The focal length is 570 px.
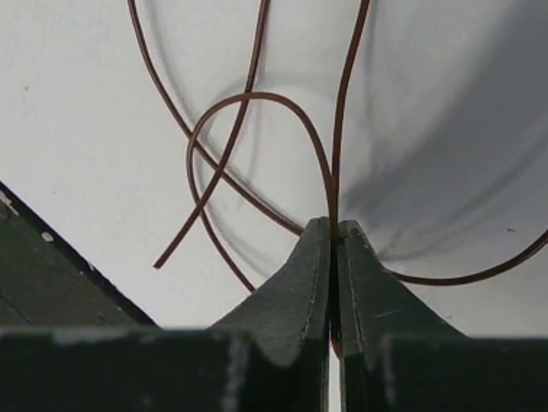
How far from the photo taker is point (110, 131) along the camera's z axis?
197 mm

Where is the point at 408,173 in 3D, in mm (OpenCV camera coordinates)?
(33, -8, 138)

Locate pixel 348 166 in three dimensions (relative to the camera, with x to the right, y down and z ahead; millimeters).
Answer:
(20, -11, 147)

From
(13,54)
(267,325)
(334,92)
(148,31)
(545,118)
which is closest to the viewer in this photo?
(267,325)

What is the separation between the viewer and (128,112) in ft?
0.616

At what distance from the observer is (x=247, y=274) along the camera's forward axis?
19.0cm

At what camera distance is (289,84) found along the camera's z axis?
0.482 ft

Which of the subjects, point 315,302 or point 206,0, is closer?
point 315,302

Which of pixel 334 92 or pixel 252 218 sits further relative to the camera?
pixel 252 218

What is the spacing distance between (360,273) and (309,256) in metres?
0.014

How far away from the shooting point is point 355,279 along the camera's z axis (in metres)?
0.101

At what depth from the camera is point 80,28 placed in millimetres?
183

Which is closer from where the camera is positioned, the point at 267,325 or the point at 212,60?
the point at 267,325

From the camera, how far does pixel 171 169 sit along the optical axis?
188 millimetres

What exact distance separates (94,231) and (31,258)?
0.176 feet

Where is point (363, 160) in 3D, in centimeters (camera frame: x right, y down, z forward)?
(2.3, -1.2, 14.4)

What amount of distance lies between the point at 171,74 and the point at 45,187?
0.095 m

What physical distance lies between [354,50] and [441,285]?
65 mm

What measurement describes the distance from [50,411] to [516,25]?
4.23 inches

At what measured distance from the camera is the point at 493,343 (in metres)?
0.033

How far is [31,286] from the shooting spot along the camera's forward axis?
276 millimetres

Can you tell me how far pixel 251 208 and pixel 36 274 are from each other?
13.9 centimetres

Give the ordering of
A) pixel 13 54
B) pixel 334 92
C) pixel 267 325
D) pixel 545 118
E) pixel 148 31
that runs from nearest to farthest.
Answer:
pixel 267 325 < pixel 545 118 < pixel 334 92 < pixel 148 31 < pixel 13 54
